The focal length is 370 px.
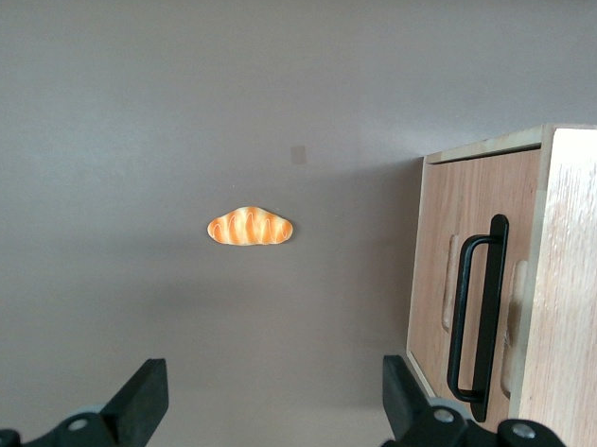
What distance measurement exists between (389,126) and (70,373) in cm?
71.2

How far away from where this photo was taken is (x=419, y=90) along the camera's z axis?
0.586 m

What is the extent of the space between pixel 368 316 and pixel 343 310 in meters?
0.043

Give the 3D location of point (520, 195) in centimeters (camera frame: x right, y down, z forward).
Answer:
(19.4, -2.5, 31.8)

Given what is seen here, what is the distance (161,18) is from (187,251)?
381mm

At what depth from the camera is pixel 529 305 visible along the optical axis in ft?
0.953

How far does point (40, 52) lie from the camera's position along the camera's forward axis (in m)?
0.602

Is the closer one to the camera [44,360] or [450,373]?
[450,373]

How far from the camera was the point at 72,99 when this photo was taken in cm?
61.0

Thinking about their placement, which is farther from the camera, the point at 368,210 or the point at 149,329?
the point at 149,329

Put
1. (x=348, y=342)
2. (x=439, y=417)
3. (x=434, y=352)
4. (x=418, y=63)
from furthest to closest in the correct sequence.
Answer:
1. (x=348, y=342)
2. (x=418, y=63)
3. (x=434, y=352)
4. (x=439, y=417)

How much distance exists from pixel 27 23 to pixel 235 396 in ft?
2.344

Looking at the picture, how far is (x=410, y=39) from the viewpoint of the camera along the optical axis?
22.76 inches

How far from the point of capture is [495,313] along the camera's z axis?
344mm

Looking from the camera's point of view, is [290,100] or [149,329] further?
[149,329]

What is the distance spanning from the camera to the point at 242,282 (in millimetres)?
631

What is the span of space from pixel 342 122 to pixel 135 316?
49.0 cm

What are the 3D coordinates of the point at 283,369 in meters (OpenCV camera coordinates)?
(-0.027, 0.259, 0.644)

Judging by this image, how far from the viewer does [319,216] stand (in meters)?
0.613

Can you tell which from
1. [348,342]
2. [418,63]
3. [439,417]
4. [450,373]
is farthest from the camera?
[348,342]

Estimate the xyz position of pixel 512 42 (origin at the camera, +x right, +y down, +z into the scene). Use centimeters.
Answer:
(33.5, -28.3, 57.3)

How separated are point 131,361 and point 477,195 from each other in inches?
24.61

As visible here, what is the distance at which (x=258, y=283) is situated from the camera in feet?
2.064
